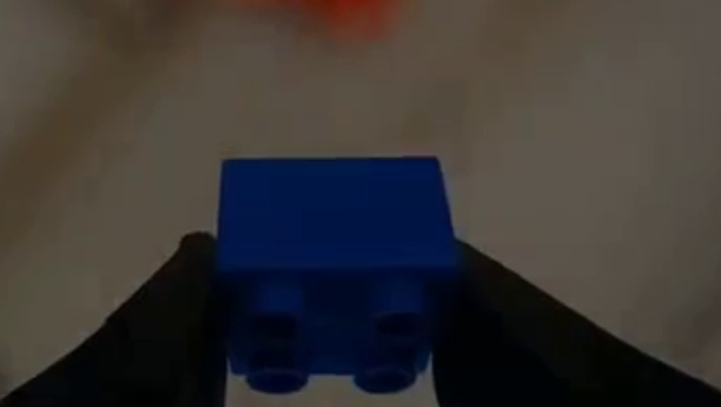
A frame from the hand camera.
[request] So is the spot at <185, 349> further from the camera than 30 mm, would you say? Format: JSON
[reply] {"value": true}
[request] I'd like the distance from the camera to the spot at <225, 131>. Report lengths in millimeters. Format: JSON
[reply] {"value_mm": 200}
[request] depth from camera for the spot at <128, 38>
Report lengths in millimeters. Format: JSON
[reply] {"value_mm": 188}
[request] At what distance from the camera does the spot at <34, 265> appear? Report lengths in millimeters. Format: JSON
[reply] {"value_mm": 191}
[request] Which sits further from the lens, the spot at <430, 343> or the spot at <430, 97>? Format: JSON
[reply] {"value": "spot at <430, 97>"}
